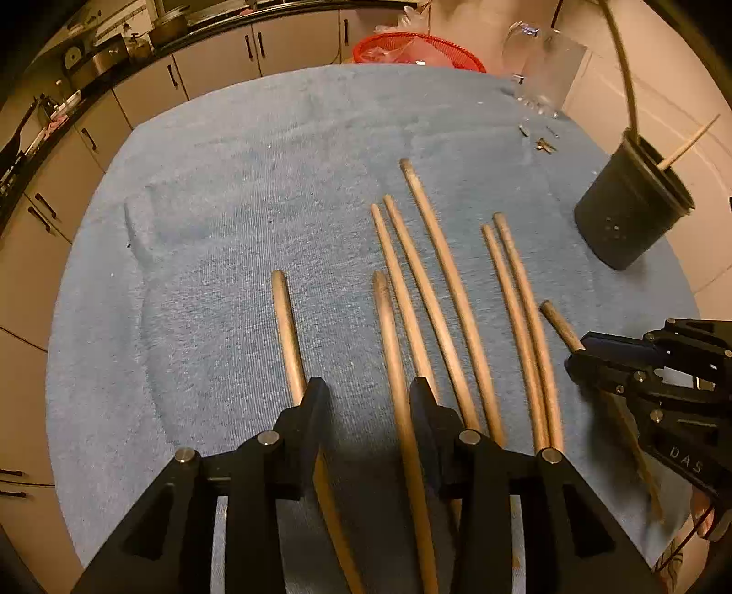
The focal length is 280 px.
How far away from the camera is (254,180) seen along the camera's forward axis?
0.182m

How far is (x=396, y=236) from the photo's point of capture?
0.164 meters

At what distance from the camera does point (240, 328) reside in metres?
0.138

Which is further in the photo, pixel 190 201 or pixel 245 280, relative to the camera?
pixel 190 201

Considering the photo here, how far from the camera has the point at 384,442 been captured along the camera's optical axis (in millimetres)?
120

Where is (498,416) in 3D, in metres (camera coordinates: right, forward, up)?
(0.067, 0.124, -0.052)

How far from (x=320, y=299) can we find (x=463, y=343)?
78 mm

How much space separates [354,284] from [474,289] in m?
0.068

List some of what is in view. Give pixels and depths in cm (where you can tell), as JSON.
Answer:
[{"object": "blue towel", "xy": [229, 206], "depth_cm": 17.2}, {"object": "red basket", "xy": [421, 48]}, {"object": "clear glass", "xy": [545, 69]}]

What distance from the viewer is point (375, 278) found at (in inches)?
5.97

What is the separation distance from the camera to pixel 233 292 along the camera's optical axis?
0.480 ft

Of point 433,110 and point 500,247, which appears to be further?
point 433,110

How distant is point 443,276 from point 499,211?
0.258 feet

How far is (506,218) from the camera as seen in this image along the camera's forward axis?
17.6 cm

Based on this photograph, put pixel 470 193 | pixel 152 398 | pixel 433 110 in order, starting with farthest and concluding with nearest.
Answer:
pixel 433 110 > pixel 470 193 > pixel 152 398

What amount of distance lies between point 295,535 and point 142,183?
31.4 cm

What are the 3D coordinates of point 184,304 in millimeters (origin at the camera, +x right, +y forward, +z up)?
(-108, 142, 5)

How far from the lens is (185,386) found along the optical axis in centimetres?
12.4
